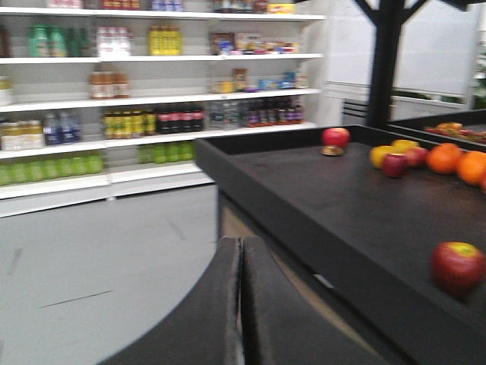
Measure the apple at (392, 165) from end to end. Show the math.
Physical size ≈ 7.4 cm
Opposite edges: (382, 165), (408, 165)
Apparent size = 408 - 382 = 26 px
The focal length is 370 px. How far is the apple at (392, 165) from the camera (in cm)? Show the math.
Distance from the camera = focal length · physical size / apparent size = 370 · 7.4 / 26 = 105.3 cm
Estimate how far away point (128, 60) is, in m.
2.65
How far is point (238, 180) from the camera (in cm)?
98.5
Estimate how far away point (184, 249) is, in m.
2.09
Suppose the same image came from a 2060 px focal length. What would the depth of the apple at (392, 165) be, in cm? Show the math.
Distance from the camera = focal length · physical size / apparent size = 2060 · 7.4 / 26 = 586.3 cm
